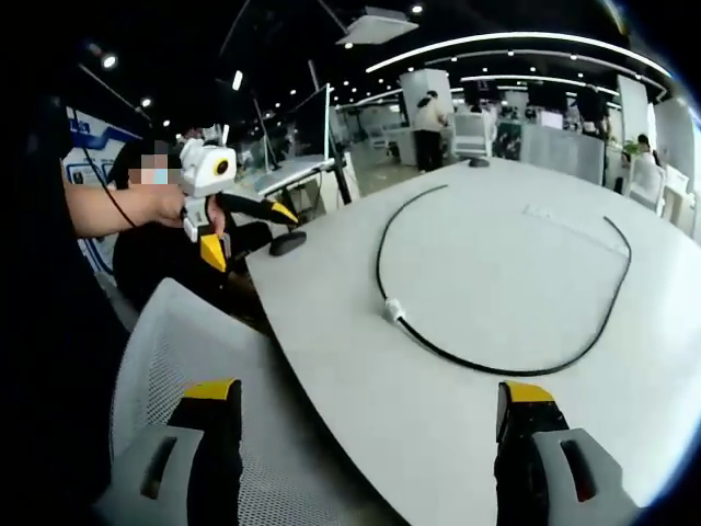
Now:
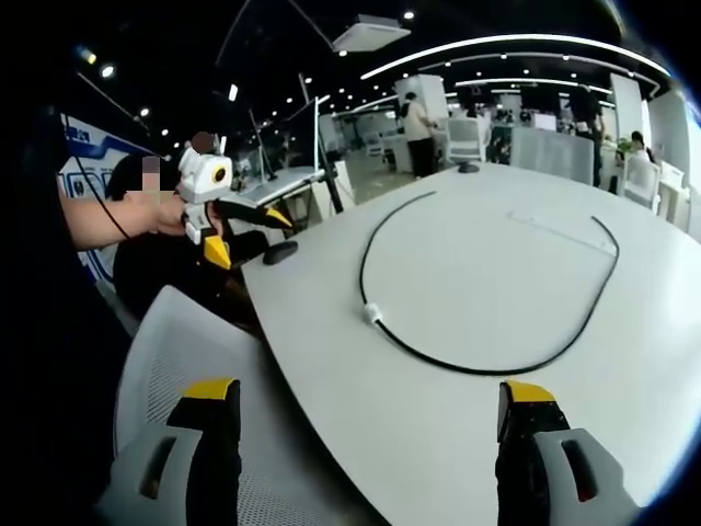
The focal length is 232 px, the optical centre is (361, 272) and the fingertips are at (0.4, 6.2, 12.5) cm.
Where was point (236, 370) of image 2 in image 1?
[240, 367]
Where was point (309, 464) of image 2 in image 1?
[321, 461]
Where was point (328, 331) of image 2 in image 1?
[343, 328]
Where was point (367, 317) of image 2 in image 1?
[388, 314]
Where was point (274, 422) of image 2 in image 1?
[284, 419]
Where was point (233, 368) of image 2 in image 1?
[238, 365]
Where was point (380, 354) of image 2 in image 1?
[403, 353]
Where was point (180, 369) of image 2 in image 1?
[180, 367]
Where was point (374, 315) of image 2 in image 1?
[395, 311]
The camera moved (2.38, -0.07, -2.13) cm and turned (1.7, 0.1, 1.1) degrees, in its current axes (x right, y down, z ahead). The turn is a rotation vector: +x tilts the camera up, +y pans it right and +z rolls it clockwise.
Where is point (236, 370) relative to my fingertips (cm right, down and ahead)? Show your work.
Match in image 1: (240, 367)
Lens distortion: too large to triangulate
Estimated depth ≈ 28.5 cm
Right of the camera ≈ -18.6 cm
Down from the camera ≈ 14.6 cm
Offset = (right, down, depth) - fingertips = (-18.6, 14.6, 28.5) - (0.4, 6.2, 12.5) = (-19.0, 8.4, 16.0) cm
If I closed now, would that point be between the fingertips? no
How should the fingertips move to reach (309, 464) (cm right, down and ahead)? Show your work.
Match in image 1: (321, 461)
Lens distortion: too large to triangulate
Estimated depth ≈ 18.6 cm
Right of the camera ≈ -5.7 cm
Down from the camera ≈ 21.1 cm
Offset = (right, down, depth) - fingertips = (-5.7, 21.1, 18.6) - (0.4, 6.2, 12.5) = (-6.1, 14.9, 6.1) cm
If I closed now, would that point be between the fingertips? no
